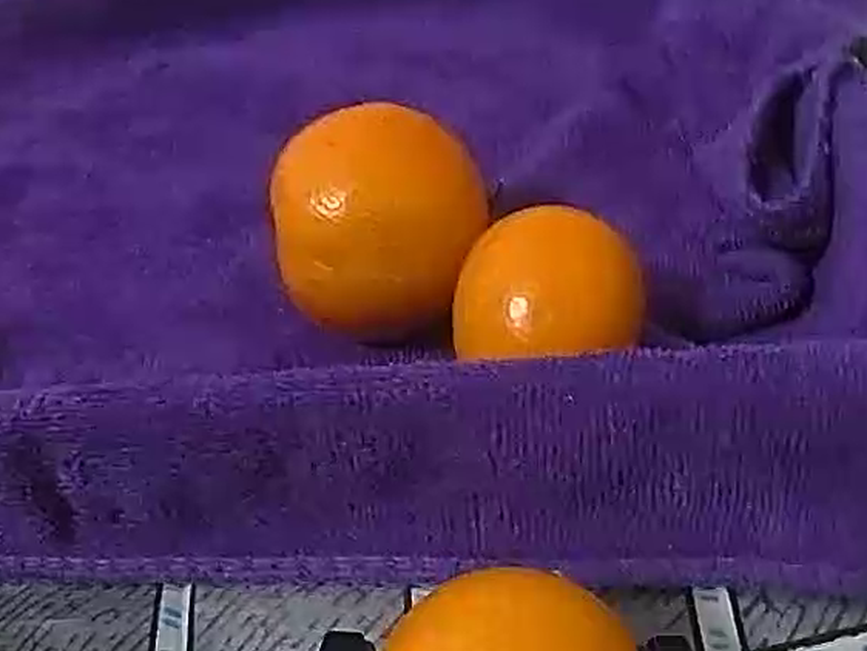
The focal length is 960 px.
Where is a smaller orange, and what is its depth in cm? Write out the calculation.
Position in the image: (551, 279)
Edges: (457, 285), (640, 275)
Apparent size = √((640 - 457)² + (285 - 275)²) = 183 px
Real size ≈ 2.9 cm
Depth = focal length · real size / apparent size = 960 · 2.9 / 183 = 15.2 cm
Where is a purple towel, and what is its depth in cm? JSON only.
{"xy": [37, 167], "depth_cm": 23.9}
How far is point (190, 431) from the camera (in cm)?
12.9
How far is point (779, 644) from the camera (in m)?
0.129
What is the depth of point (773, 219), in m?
0.159
